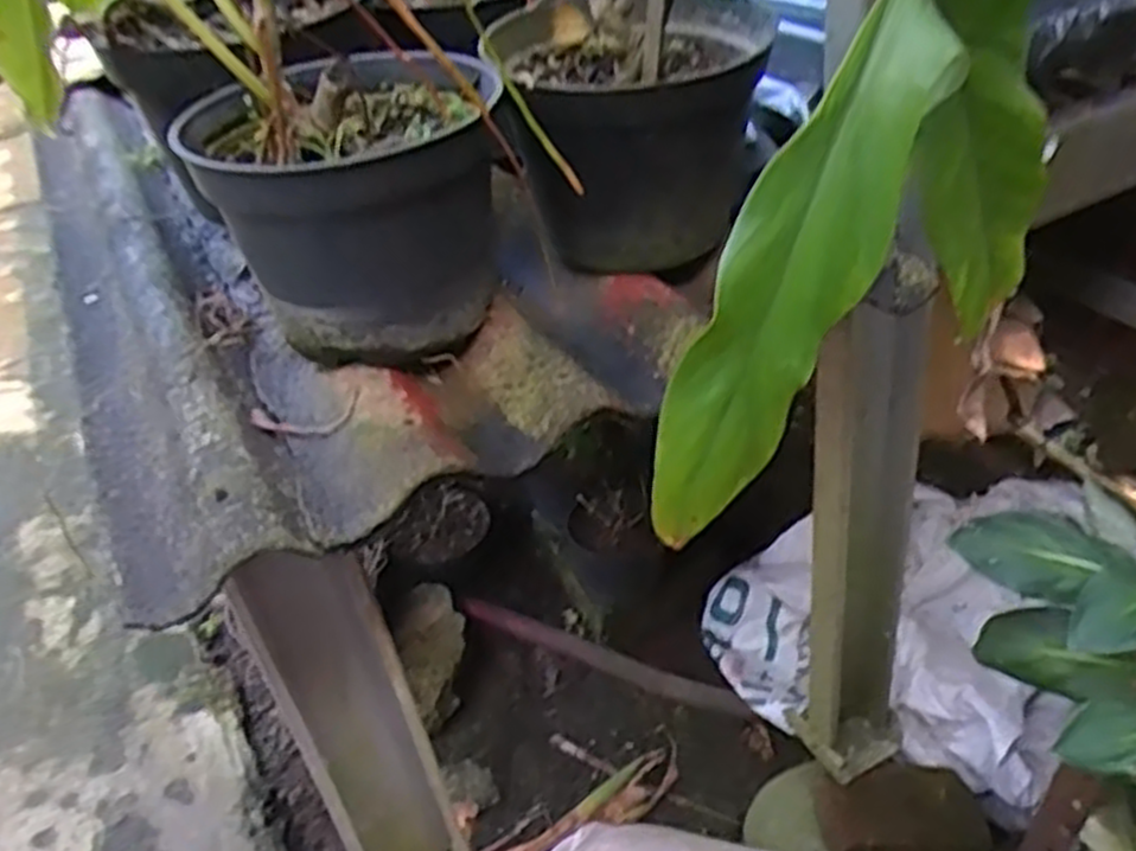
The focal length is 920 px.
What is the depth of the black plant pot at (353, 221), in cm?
44.8
